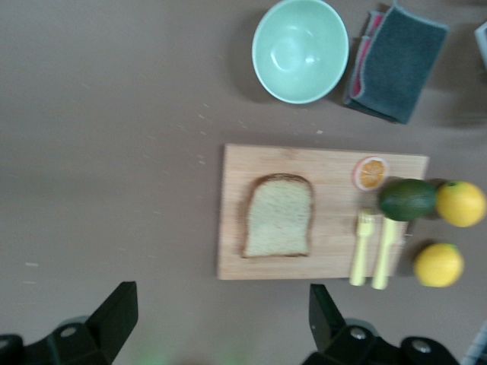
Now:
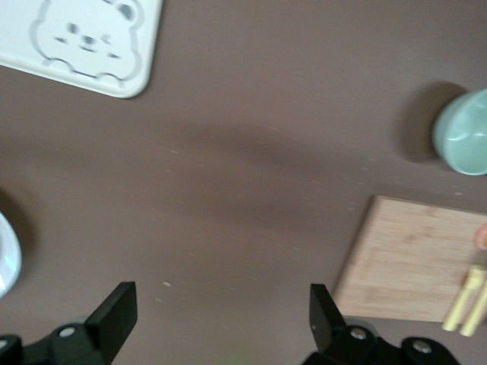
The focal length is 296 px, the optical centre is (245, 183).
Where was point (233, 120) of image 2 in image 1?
[40, 83]
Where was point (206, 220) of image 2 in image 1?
[50, 192]
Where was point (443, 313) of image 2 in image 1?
[346, 267]
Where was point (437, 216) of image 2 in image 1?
[299, 159]
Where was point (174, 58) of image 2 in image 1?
out of view
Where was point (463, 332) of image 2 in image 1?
[374, 286]
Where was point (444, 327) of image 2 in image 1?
[352, 282]
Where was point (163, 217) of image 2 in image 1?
[3, 195]
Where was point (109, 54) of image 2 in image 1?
out of view
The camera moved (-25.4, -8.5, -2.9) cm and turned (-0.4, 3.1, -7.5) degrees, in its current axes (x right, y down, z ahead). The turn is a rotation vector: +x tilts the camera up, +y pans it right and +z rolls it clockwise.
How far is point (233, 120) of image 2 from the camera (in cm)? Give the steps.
Match in image 1: (40, 83)
Lens distortion: small
Without the rotation = (40, 83) rotated by (0.4, -3.1, 7.5) degrees = (31, 49)
Disparity in x = 31 - 233 = -202 px
Pixels from centre = 31 - 245 = -214 px
Depth = (focal length * move right - pixels from centre * move ahead) / disparity = (296 * (-25.4) - (-214) * (-2.9)) / (-202) = (-7518.4 - 620.6) / (-202) = -8139 / (-202) = 40.3 cm
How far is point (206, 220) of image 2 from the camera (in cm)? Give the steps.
Match in image 1: (50, 192)
Lens distortion: small
Without the rotation = (50, 192) rotated by (0.4, -3.1, 7.5) degrees = (27, 163)
Disparity in x = 27 - 206 = -179 px
Pixels from centre = 27 - 245 = -218 px
Depth = (focal length * move right - pixels from centre * move ahead) / disparity = (296 * (-25.4) - (-218) * (-2.9)) / (-179) = (-7518.4 - 632.2) / (-179) = -8150.6 / (-179) = 45.5 cm
